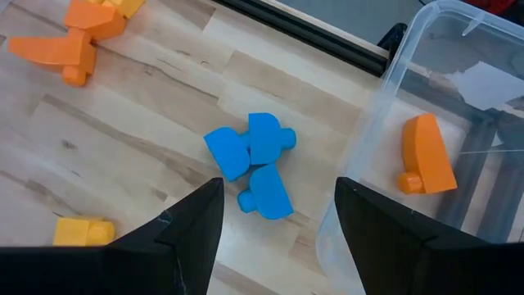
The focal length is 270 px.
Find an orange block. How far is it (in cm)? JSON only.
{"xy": [428, 177], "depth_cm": 31.7}
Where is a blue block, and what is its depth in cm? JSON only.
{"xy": [266, 199], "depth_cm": 31.5}
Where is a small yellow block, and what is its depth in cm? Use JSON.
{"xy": [79, 232], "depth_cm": 30.9}
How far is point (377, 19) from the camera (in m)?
1.30
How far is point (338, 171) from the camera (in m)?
0.35
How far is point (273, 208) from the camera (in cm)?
31.4
